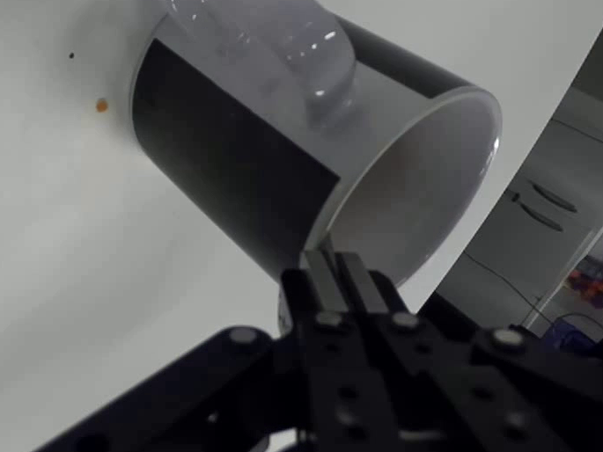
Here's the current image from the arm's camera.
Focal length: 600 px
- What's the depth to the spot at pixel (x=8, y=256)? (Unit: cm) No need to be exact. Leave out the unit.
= 22
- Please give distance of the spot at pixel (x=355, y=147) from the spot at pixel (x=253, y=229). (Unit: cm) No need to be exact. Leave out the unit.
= 4
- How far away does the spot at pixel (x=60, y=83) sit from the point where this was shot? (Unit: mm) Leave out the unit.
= 189
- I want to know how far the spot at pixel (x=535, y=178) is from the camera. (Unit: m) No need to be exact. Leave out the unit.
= 2.37
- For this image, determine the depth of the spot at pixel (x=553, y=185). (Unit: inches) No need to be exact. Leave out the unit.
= 92
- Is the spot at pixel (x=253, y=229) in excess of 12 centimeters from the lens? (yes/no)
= Yes
